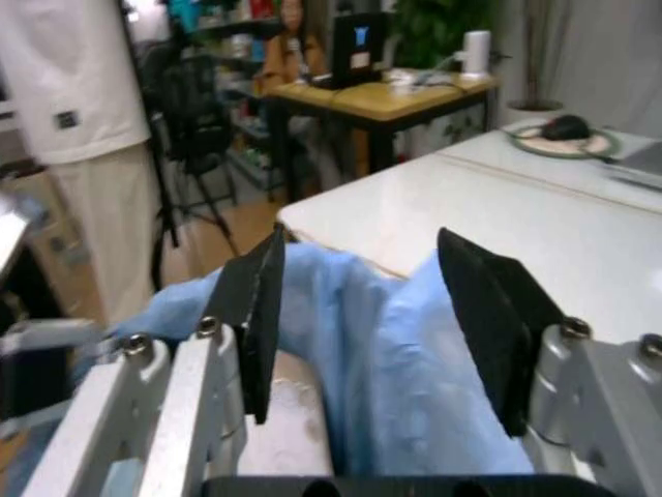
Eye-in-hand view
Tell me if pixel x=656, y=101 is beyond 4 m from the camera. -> no
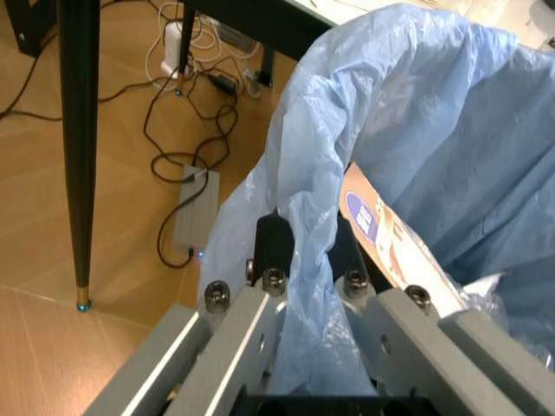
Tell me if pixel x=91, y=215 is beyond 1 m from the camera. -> no
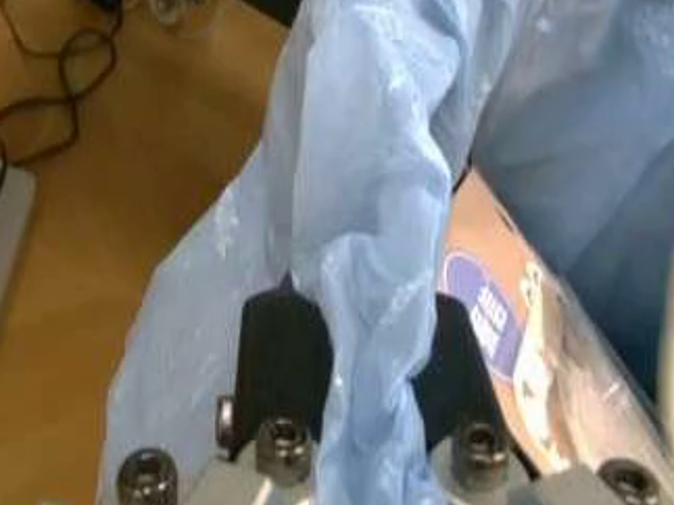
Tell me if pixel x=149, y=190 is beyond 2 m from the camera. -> no
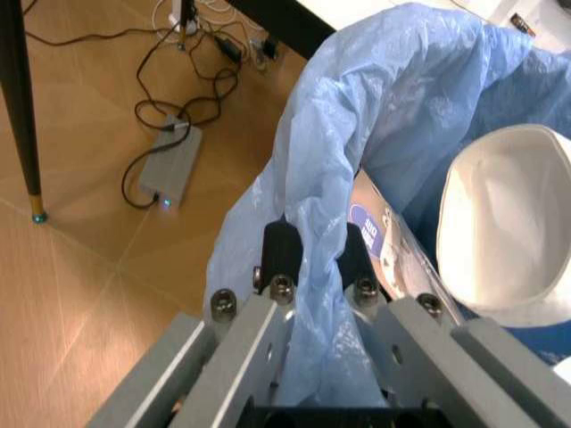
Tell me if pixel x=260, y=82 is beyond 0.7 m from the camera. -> yes
